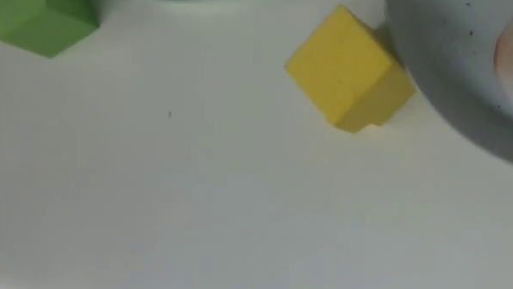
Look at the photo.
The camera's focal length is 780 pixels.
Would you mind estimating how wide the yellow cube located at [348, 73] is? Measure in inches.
1.9 in.
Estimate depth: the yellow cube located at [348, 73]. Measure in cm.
31.0 cm.
